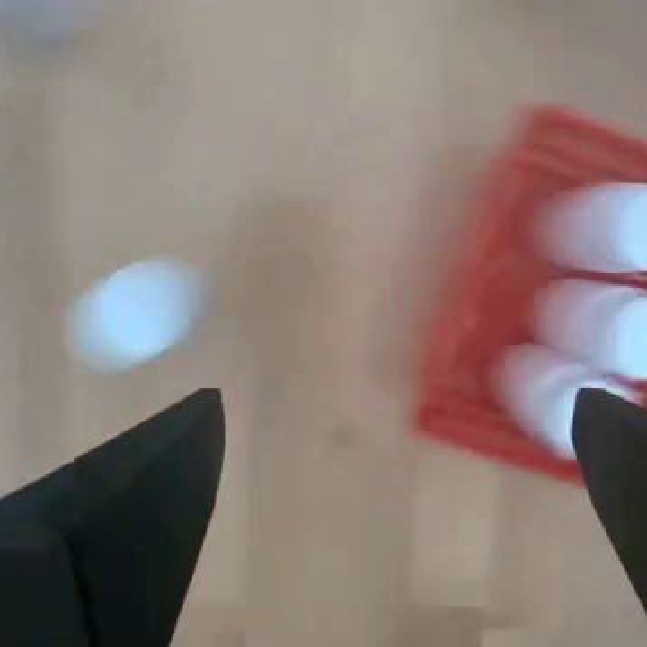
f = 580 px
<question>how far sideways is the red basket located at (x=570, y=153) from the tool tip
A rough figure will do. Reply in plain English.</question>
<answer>Roughly 111 mm to the right for the red basket.</answer>
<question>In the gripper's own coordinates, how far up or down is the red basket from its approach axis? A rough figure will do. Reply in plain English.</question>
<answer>I'd say 34 mm up.</answer>
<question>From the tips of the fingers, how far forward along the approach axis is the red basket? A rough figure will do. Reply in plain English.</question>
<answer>The red basket: 216 mm.</answer>
